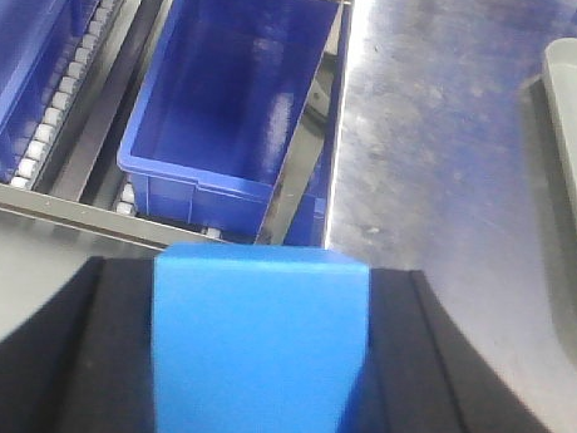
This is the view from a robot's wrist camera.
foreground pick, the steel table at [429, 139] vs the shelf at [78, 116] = The steel table
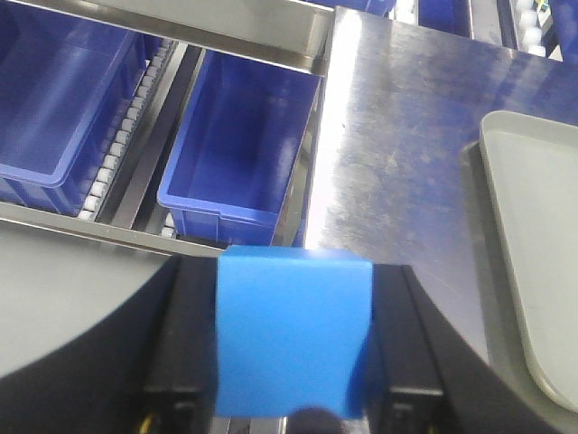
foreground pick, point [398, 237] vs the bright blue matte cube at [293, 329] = The bright blue matte cube at [293, 329]
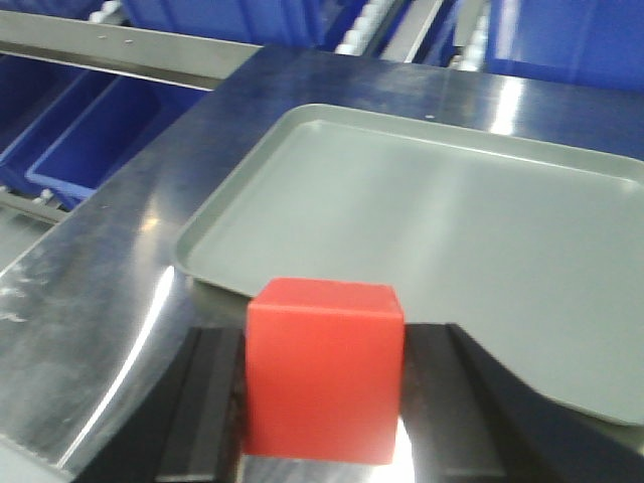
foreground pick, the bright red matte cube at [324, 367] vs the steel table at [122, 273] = The bright red matte cube
